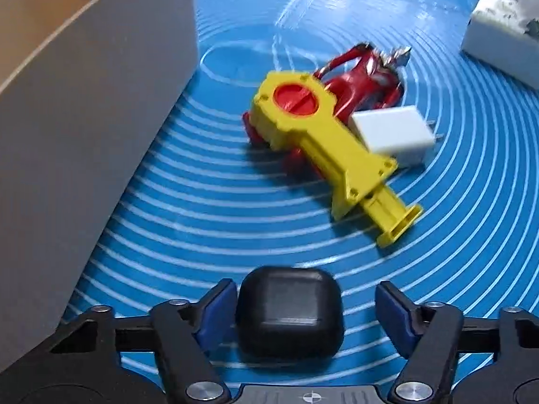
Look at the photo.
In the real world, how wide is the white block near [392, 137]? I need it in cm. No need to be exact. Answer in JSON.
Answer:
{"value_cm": 5}
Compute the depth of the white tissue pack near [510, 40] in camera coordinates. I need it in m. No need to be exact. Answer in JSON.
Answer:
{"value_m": 0.26}
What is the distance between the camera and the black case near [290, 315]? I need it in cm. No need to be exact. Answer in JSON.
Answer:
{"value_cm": 14}
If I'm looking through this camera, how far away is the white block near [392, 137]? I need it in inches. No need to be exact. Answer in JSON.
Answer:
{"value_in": 8}
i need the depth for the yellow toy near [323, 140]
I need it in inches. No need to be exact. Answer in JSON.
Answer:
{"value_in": 7}
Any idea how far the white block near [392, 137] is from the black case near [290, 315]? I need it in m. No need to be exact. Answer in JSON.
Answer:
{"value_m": 0.12}
